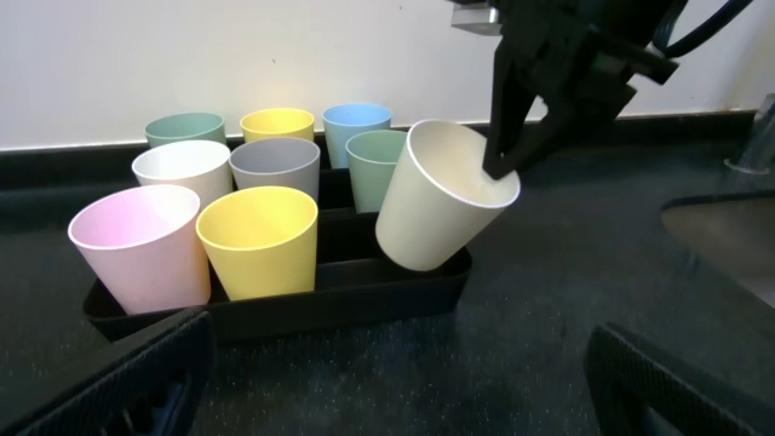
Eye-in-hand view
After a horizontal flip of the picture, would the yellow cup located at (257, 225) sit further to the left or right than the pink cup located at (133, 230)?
Left.

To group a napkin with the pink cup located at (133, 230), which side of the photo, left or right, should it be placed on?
Left.

